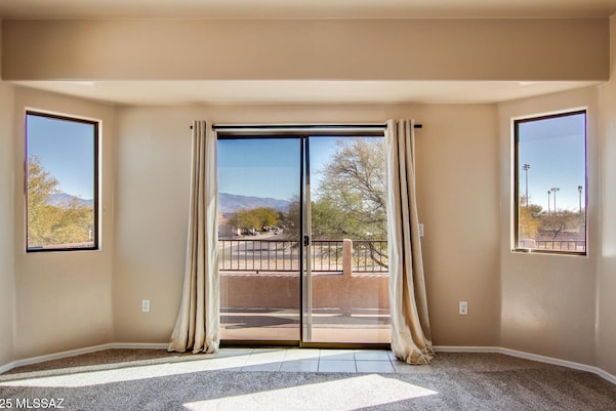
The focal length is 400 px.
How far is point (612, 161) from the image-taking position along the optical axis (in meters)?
3.00

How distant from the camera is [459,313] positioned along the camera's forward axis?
3.64 m

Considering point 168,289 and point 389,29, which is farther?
point 168,289

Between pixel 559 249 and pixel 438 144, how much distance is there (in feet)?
4.37

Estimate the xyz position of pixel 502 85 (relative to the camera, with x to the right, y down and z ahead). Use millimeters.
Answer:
(1516, -934, 3133)

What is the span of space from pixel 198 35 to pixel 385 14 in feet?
4.65

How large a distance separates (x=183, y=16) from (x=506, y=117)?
284cm

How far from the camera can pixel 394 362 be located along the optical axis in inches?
133

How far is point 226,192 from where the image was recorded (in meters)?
3.76

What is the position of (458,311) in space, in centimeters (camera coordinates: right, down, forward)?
(136, 96, 364)

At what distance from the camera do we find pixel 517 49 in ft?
9.87

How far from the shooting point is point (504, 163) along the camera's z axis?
3.60 metres

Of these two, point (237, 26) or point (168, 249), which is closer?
point (237, 26)

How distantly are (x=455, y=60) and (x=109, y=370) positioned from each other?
3.61 metres

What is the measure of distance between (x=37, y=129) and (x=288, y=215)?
227cm

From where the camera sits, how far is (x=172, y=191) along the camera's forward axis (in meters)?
3.73

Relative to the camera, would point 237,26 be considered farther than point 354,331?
No

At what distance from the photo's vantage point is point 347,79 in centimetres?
302

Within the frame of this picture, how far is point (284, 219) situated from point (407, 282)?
124 cm

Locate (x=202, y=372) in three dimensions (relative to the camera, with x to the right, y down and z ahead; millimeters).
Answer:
(-831, 1313, 3132)

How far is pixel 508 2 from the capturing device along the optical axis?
110 inches
